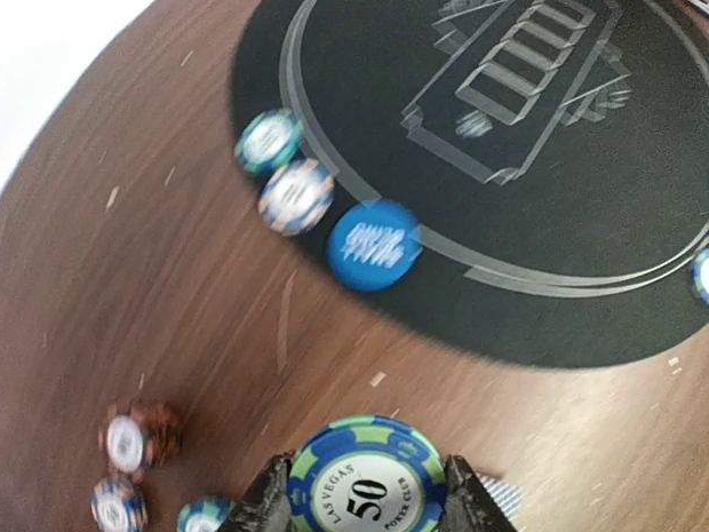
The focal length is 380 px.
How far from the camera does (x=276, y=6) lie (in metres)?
0.288

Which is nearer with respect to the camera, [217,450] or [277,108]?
[217,450]

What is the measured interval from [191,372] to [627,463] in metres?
0.275

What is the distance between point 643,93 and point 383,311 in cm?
27.5

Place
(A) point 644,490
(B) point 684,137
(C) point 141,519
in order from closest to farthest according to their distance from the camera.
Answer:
(A) point 644,490 < (C) point 141,519 < (B) point 684,137

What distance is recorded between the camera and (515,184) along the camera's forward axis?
8.71 inches

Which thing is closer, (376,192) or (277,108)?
(376,192)

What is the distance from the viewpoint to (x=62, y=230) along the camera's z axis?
258 mm

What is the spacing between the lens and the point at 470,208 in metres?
0.220

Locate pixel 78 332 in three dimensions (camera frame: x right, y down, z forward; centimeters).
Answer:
(-20.5, 4.7, 23.3)

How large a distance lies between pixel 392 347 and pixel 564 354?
100 millimetres

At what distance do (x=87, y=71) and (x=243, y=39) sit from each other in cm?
19.4

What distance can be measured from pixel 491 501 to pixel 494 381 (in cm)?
13.9

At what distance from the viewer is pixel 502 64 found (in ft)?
0.808

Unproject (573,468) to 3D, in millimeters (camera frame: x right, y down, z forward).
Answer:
(127, 117, 177)

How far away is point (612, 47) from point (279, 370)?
1.197 feet

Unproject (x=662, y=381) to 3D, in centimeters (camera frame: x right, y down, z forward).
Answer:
(19.4, 7.1, 18.1)

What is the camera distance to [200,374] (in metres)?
0.215

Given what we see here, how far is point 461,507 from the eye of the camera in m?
0.070

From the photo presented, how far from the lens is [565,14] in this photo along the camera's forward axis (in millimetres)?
258

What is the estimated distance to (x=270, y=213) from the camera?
0.222m

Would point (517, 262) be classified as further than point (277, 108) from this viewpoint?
No

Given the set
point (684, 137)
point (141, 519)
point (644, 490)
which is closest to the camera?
point (644, 490)
